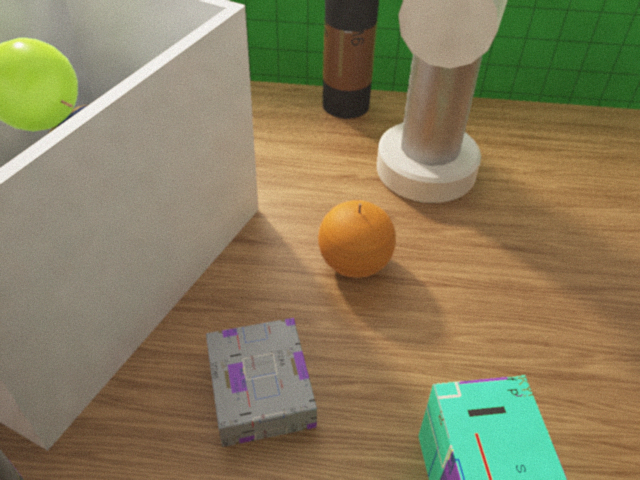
<question>Which has the lower depth value, the spot at pixel (523,287) or the box at (260,382)?
A) the spot at pixel (523,287)
B) the box at (260,382)</question>
<answer>B)</answer>
<question>What is the depth value of the spot at pixel (205,267)?
A) 119 cm
B) 29 cm
C) 58 cm</question>
<answer>C)</answer>
<question>Please tell me the depth of the spot at pixel (562,300) as seen from the camera.
A) 57 cm
B) 109 cm
C) 15 cm
D) 30 cm</question>
<answer>A)</answer>
